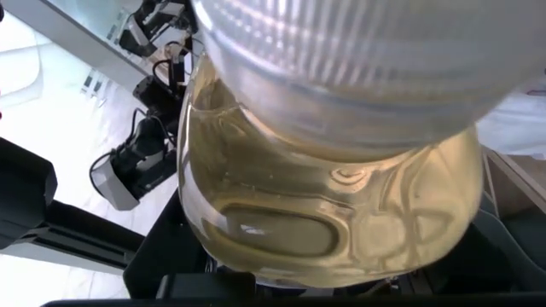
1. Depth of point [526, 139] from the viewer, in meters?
Roughly 0.398 meters.
